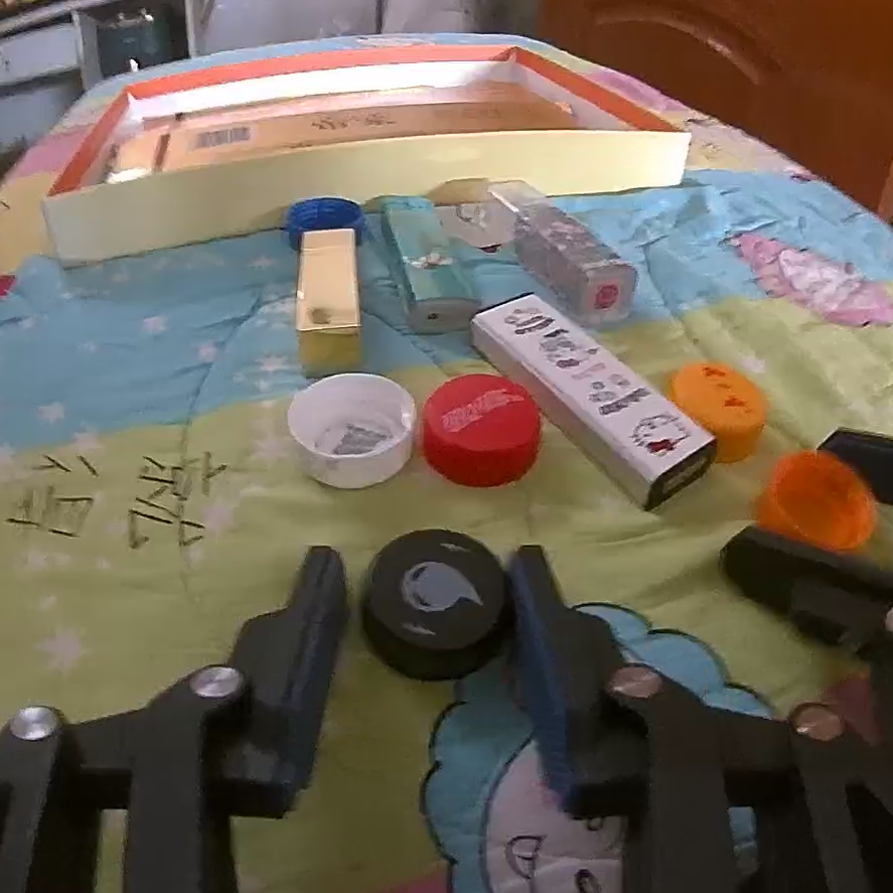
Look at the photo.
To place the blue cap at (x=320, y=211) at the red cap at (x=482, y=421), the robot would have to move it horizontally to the right in the image.
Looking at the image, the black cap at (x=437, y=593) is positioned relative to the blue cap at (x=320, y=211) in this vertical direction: down.
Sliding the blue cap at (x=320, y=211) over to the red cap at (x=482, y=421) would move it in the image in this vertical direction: down.
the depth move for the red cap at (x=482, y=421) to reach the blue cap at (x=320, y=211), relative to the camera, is farther
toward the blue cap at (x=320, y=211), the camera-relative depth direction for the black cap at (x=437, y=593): farther
